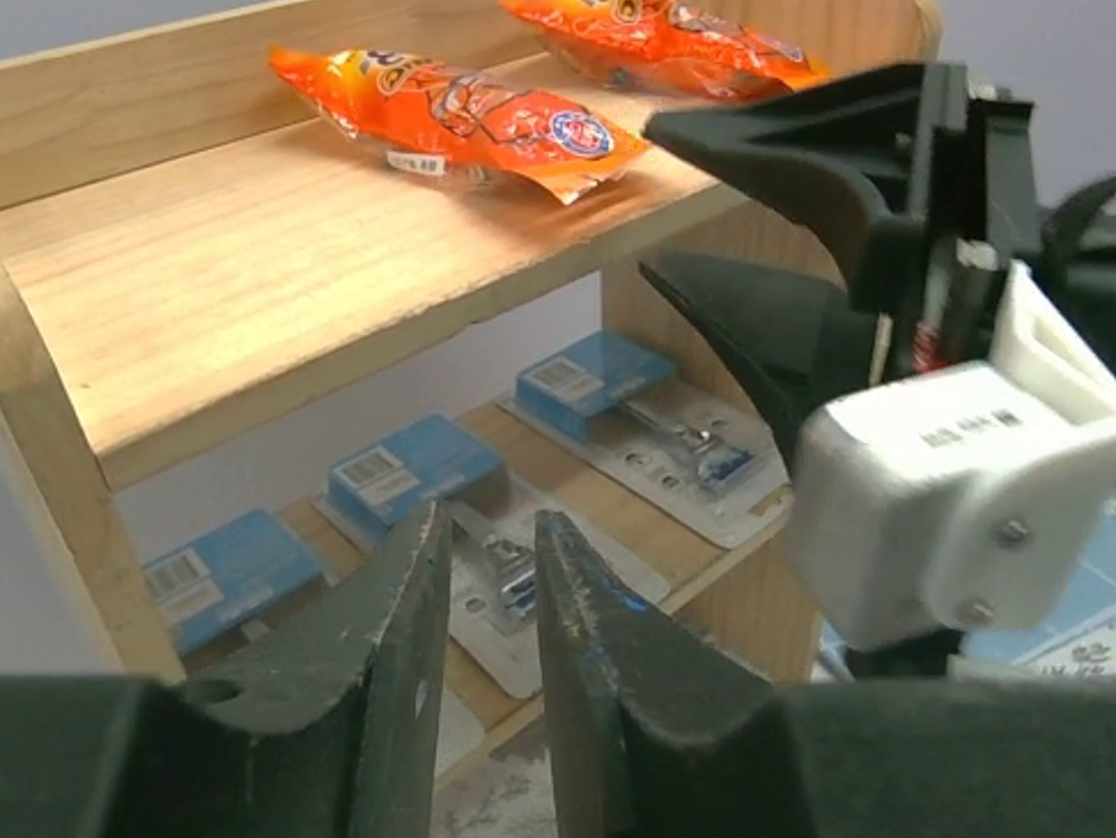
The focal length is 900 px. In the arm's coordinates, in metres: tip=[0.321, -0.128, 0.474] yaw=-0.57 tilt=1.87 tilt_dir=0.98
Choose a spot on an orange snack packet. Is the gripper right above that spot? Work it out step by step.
Orange snack packet: at (448, 122)
Spot straight below the gripper: (502, 651)
Error right in the image: about -0.019 m
Error up in the image: about 0.226 m
Image right, in the arm's axes = (cos(yaw), sin(yaw)) = (cos(-0.57), sin(-0.57)) = (0.842, -0.540)
Image up, in the arm's axes = (-sin(yaw), cos(yaw)) = (0.540, 0.842)
Move = error right * image right + error up * image up = -0.019 * (0.842, -0.540) + 0.226 * (0.540, 0.842) = (0.106, 0.201) m
New position = tip + move = (0.321, -0.128) + (0.106, 0.201) = (0.427, 0.073) m
Length of the move = sqrt(0.106^2 + 0.201^2) = 0.227 m
Lined up (within 0.02 m)? 0.227 >= 0.02, so no
